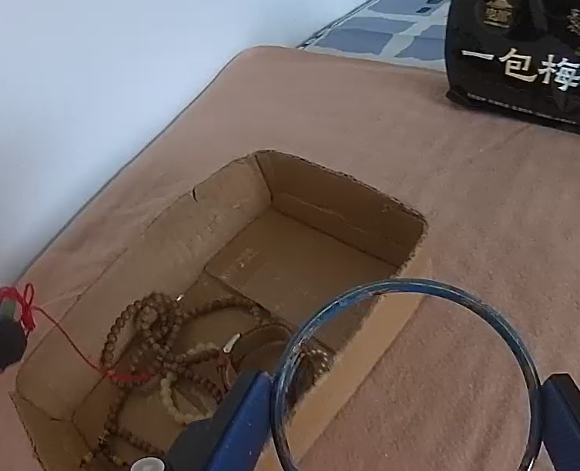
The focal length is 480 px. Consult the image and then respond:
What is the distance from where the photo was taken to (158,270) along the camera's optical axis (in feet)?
1.128

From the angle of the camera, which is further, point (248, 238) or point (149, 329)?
point (248, 238)

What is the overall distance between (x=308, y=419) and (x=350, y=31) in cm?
59.3

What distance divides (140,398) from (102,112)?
0.326m

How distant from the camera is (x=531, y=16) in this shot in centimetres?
34.8

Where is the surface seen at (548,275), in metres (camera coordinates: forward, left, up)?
(0.287, -0.174, -0.027)

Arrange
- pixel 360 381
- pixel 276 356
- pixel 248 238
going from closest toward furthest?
pixel 360 381, pixel 276 356, pixel 248 238

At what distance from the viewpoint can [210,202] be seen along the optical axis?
361 mm

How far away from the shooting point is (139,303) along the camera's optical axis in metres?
0.333

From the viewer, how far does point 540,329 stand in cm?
26.3

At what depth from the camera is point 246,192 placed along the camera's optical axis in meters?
0.378

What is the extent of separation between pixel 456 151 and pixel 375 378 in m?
0.224

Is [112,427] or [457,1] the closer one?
[112,427]

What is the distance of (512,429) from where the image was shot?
0.745 ft

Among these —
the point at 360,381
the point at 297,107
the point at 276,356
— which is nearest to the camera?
the point at 360,381

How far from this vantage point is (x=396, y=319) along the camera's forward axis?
27.2cm

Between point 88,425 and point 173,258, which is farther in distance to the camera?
point 173,258

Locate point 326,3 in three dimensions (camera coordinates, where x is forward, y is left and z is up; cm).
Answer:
(70.0, -4.2, 37.4)

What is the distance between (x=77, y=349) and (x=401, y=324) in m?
0.226

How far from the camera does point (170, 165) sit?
491 mm

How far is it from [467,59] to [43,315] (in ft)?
1.495

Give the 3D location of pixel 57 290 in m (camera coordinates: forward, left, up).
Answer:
(0.410, 0.224, -0.048)

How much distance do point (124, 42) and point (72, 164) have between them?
0.469 feet
